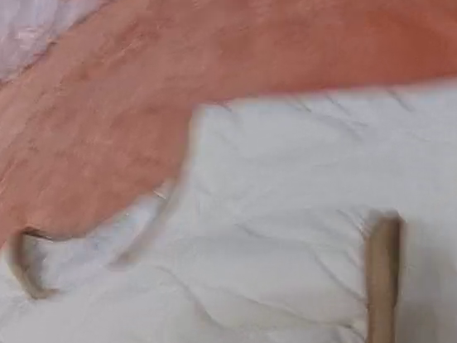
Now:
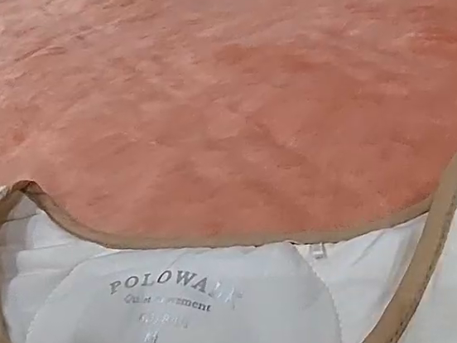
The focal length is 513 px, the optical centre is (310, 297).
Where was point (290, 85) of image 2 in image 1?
[149, 124]
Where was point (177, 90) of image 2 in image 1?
[96, 156]
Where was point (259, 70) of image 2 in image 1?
[133, 123]
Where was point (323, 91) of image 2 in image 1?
[164, 119]
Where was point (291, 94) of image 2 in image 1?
[150, 129]
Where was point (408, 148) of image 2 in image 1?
hidden
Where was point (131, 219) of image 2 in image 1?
[89, 227]
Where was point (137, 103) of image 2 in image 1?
[77, 173]
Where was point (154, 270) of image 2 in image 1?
[101, 240]
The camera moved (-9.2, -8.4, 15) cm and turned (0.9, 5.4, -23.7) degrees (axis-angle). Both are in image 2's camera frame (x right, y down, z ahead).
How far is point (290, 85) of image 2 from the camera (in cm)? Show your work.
Match in image 1: (149, 124)
Lens distortion: too large to triangulate
Depth by eye ≈ 23.6 cm
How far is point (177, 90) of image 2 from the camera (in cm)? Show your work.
Match in image 1: (96, 156)
Lens distortion: too large to triangulate
Depth by eye ≈ 25.2 cm
